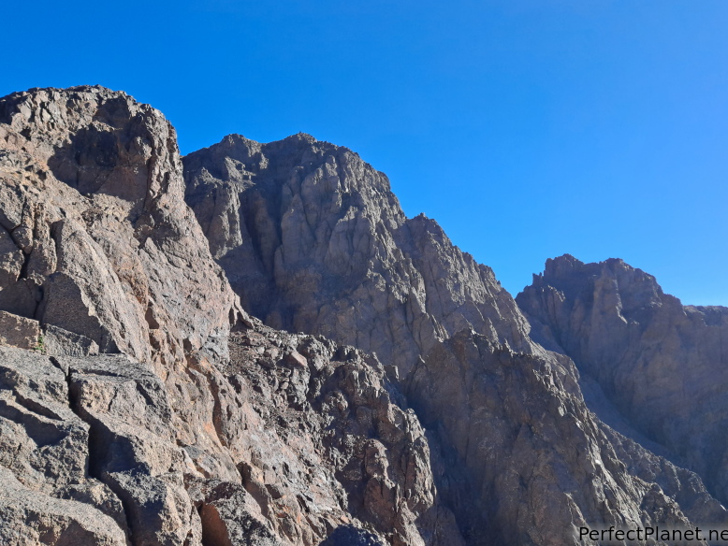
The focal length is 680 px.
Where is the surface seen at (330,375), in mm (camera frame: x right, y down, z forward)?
(-1385, 4280, 28612)

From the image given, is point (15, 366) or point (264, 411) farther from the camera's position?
point (264, 411)

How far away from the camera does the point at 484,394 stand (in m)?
31.8

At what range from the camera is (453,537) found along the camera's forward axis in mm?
26596

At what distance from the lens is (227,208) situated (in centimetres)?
4878

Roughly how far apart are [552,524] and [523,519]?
113cm

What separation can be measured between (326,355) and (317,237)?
2438cm

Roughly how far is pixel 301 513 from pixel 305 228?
121 feet

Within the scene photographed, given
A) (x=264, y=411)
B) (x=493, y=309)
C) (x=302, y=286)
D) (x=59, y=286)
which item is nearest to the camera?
(x=59, y=286)

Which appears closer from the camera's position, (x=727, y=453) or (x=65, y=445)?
(x=65, y=445)

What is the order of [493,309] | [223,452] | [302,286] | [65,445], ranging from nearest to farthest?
[65,445] < [223,452] < [302,286] < [493,309]

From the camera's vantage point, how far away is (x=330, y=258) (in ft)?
173

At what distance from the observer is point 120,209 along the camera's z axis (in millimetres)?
24885

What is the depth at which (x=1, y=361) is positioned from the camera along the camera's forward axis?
999 centimetres

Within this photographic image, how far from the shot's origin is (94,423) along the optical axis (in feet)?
31.7

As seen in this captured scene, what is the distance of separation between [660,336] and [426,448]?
46.2 meters

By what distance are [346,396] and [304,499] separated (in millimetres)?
8287

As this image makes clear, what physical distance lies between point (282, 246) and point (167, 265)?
86.7ft

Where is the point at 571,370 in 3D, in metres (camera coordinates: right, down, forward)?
(17.87, 8.42, 58.91)

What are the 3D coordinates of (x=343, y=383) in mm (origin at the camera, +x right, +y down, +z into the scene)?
(-826, 4568, 28226)

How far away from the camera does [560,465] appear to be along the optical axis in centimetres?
2907

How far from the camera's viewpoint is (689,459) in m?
57.3

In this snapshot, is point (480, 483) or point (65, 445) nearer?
point (65, 445)
